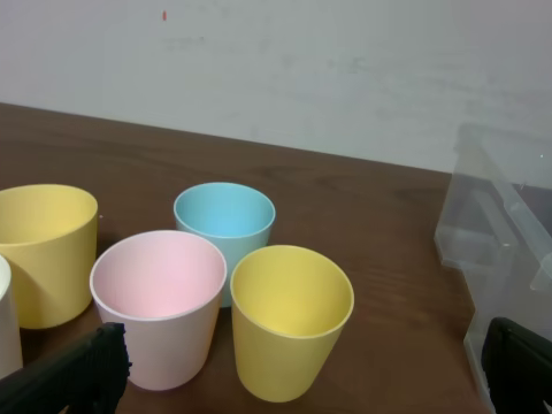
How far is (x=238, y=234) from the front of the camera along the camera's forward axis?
0.34 meters

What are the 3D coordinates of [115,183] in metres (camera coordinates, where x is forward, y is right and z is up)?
(0.461, -0.193, 0.028)

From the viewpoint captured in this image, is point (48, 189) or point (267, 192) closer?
point (48, 189)

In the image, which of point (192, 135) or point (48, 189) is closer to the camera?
point (48, 189)

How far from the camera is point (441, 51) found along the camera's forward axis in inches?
20.01

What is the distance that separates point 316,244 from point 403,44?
31.6 cm

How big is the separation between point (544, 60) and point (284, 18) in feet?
1.21

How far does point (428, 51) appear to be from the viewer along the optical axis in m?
0.51

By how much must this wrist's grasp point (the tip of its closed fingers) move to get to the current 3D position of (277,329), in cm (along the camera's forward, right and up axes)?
(18.9, -0.3, -5.9)

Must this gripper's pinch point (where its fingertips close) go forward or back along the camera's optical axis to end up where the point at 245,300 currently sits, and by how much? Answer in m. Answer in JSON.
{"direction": "forward", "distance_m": 0.161}

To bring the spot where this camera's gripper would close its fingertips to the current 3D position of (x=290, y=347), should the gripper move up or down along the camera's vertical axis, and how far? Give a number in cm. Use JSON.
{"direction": "down", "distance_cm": 4.2}

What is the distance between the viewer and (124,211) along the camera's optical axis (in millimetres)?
417

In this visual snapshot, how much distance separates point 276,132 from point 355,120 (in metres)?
0.13

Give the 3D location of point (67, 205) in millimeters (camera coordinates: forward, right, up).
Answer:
(297, -161, 1)

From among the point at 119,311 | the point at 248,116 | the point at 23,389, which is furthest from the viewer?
the point at 248,116

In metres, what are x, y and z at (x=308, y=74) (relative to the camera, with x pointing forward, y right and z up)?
(0.543, 0.048, 0.194)

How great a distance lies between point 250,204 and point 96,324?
5.95 inches

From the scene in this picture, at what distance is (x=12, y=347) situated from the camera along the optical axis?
0.693ft

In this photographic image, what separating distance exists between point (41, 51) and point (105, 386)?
62.8 centimetres

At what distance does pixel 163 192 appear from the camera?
1.498ft

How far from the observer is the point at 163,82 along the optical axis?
57.2cm

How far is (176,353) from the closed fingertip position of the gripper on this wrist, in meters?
0.15

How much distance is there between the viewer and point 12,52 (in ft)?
1.88

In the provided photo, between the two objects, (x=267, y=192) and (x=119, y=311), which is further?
(x=267, y=192)

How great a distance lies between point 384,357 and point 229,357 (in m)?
0.12

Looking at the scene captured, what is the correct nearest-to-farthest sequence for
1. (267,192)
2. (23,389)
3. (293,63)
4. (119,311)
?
1. (23,389)
2. (119,311)
3. (267,192)
4. (293,63)

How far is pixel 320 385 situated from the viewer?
26.7 centimetres
